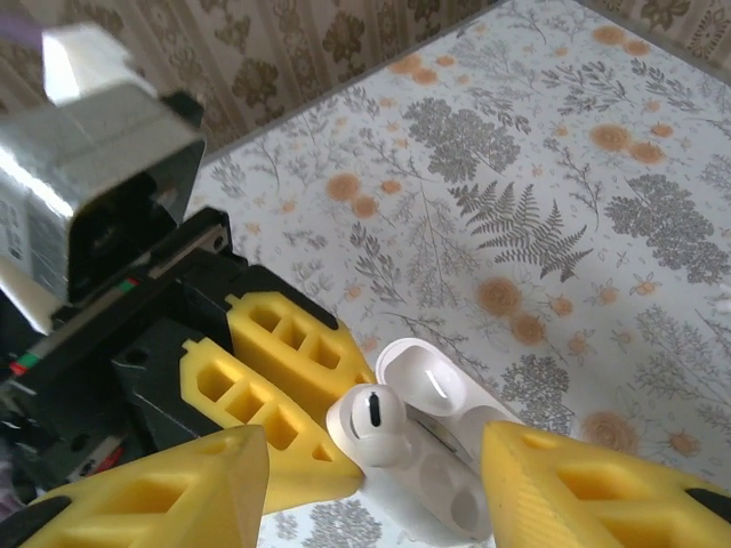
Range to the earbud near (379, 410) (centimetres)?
~12 centimetres
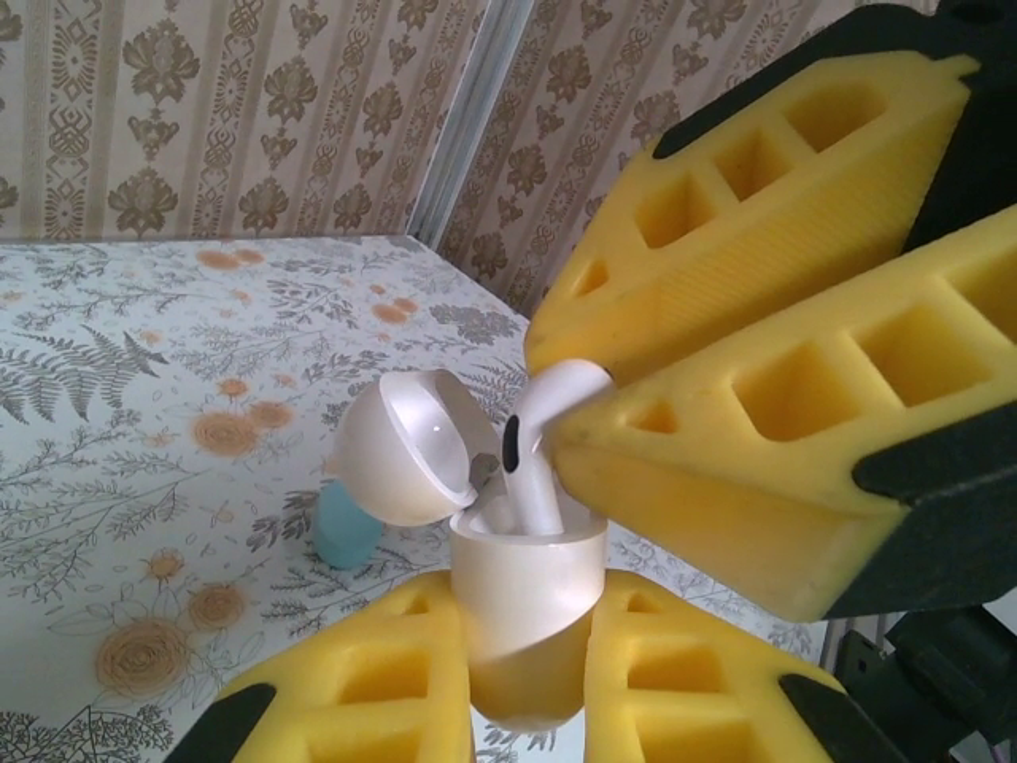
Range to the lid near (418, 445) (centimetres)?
~8 centimetres
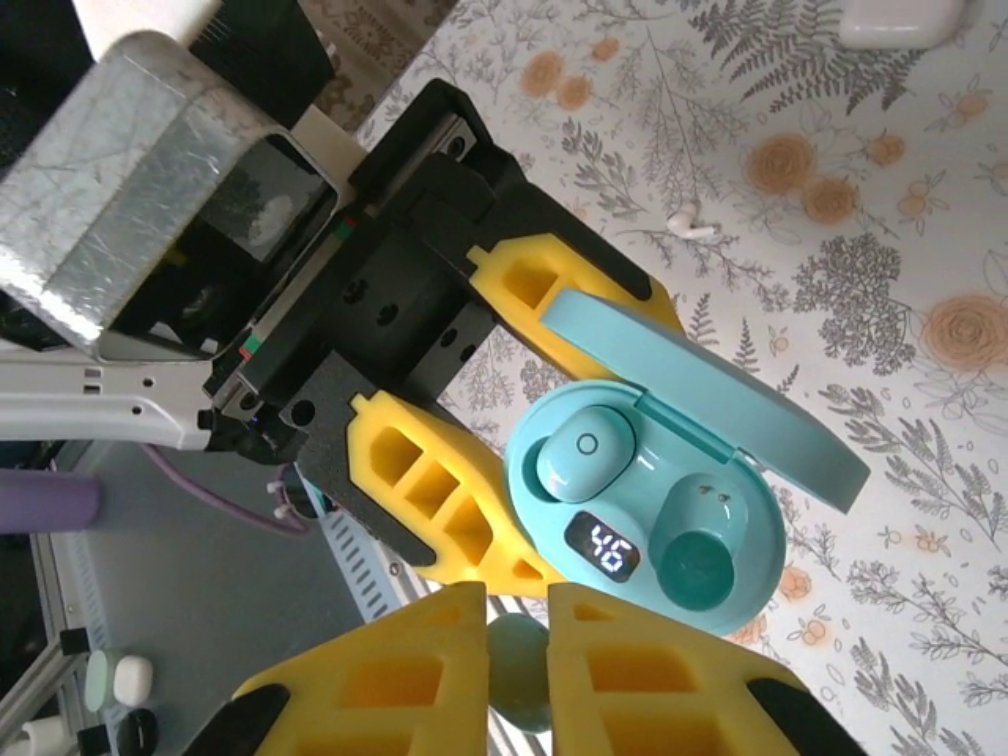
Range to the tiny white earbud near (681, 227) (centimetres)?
~40 centimetres
